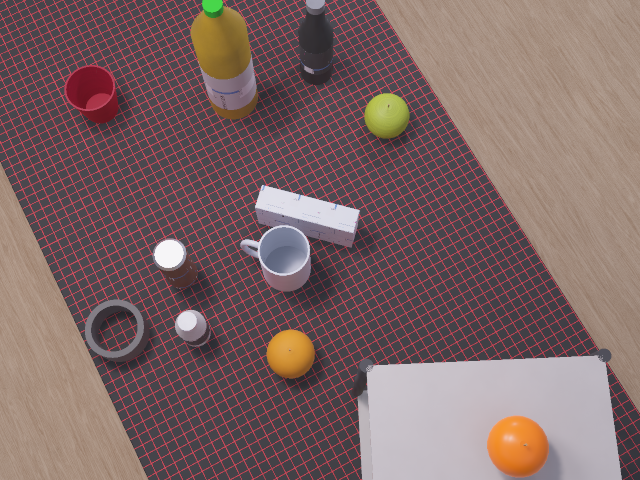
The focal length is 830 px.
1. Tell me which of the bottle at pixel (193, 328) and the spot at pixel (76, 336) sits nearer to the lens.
the bottle at pixel (193, 328)
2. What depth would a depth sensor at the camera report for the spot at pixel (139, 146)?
~1.50 m
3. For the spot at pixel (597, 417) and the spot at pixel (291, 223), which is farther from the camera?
the spot at pixel (291, 223)
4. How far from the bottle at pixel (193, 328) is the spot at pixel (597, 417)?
~0.61 m
